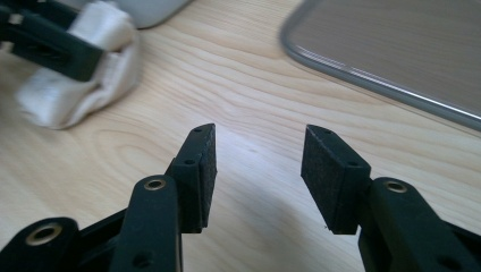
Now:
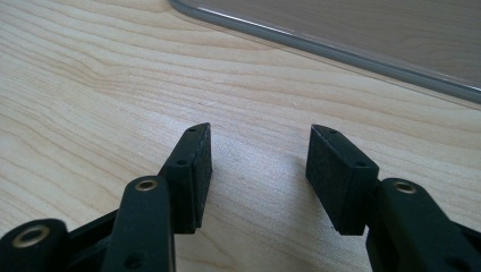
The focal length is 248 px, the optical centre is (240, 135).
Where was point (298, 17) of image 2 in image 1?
[410, 73]
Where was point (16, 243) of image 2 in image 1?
on the gripper
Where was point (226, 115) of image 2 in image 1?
hidden
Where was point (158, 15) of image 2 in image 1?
[274, 61]
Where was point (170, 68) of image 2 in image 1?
[291, 115]
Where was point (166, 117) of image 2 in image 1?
[293, 162]
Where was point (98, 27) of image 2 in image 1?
[223, 70]
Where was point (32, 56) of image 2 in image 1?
[172, 92]
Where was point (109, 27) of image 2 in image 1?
[233, 70]
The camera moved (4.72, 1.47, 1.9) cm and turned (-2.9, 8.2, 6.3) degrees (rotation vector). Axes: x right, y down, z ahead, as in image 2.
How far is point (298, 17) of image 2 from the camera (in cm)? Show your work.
Match in image 1: (410, 73)
Lens distortion: small
Without the rotation = (410, 73) rotated by (2.9, -8.2, -6.3) degrees = (357, 50)
Shift in x = 357 − 298 = 59 px
Pixels from centre = 357 − 240 = 117 px
Depth = (focal length × move right − pixels from centre × move ahead) ÷ shift = (248 × 4.72 − 117 × 1.9) ÷ 59 = (1170.56 − 222.3) ÷ 59 = 948.26 ÷ 59 = 16.1 cm
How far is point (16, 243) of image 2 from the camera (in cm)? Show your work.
Match in image 1: it moves with the camera, so can't triangulate
Estimated depth ≈ 5.0 cm
